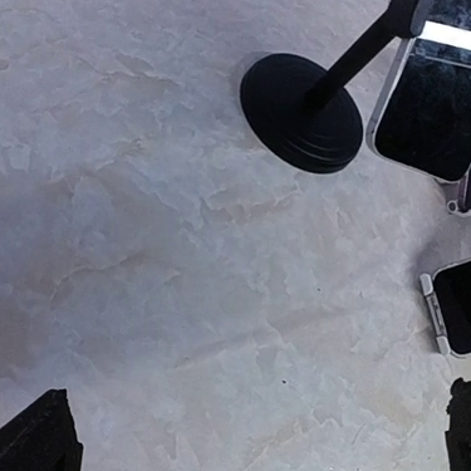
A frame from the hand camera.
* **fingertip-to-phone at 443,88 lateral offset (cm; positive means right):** 9.2
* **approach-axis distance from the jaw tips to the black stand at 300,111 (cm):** 27.5
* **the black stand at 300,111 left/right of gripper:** right
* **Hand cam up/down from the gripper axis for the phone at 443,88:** up
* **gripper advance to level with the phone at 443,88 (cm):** 14.1
